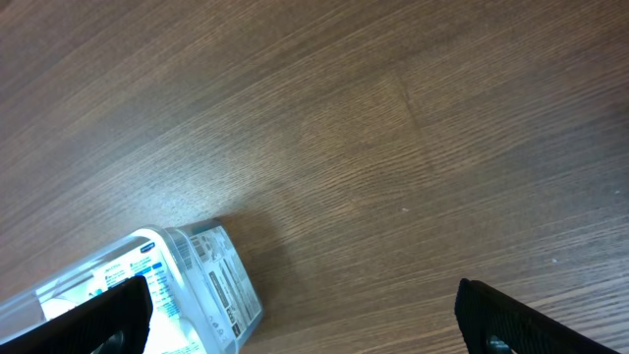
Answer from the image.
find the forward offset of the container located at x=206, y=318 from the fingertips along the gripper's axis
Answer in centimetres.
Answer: 9.6 cm
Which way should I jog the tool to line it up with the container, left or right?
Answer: Left
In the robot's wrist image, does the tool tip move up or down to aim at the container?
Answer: Down
